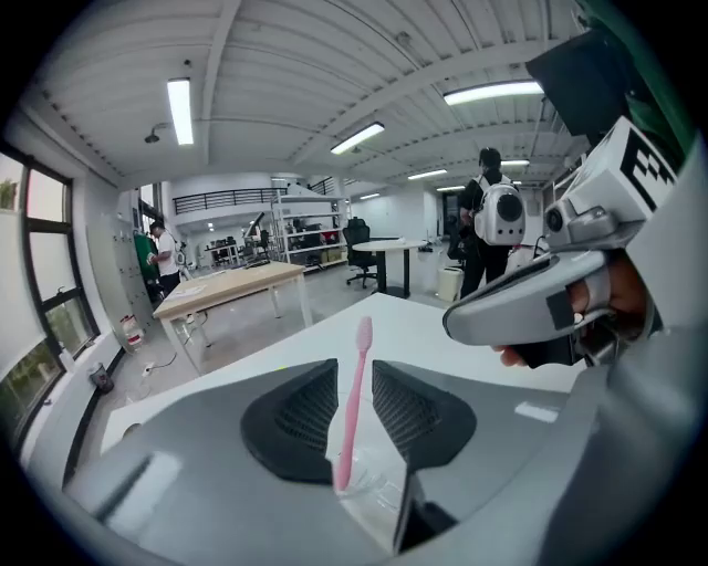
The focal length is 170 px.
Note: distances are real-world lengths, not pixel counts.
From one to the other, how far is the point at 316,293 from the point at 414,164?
4.509 m

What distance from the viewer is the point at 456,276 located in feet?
6.414

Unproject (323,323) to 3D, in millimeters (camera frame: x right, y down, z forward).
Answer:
(-75, 118, 428)

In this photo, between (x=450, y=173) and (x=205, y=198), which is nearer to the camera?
(x=205, y=198)

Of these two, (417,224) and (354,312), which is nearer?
(354,312)

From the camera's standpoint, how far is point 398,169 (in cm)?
452.5

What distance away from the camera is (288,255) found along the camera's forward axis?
132.30 inches

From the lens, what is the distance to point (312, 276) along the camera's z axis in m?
3.618

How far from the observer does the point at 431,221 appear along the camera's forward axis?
5279mm

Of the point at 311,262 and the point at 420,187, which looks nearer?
the point at 311,262

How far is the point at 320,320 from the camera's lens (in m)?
1.910

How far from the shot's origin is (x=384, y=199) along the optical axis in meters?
5.131

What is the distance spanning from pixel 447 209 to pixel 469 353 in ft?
21.037

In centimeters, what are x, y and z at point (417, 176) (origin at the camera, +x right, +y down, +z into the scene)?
(189.0, -296.1, 416.3)

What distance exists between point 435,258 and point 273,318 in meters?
4.409

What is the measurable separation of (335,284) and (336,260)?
1.361 m

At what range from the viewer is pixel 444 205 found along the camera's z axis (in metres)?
5.193
